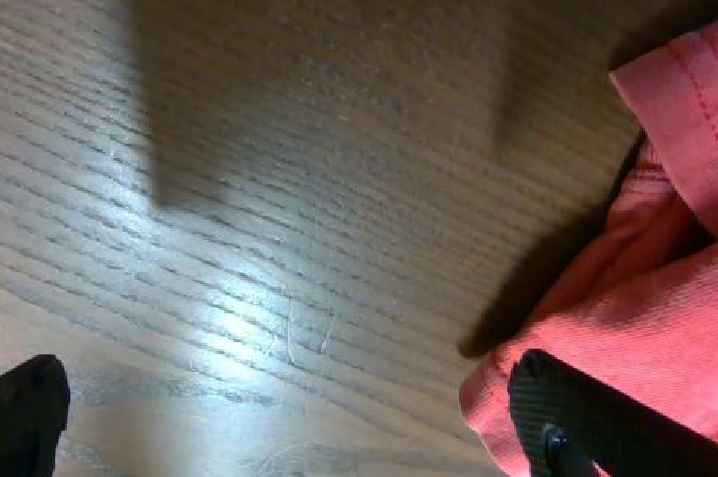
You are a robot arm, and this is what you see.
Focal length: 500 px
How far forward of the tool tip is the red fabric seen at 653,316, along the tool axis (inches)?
Around 0.8 inches
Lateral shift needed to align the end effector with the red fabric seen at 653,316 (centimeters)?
8.5 centimeters to the right
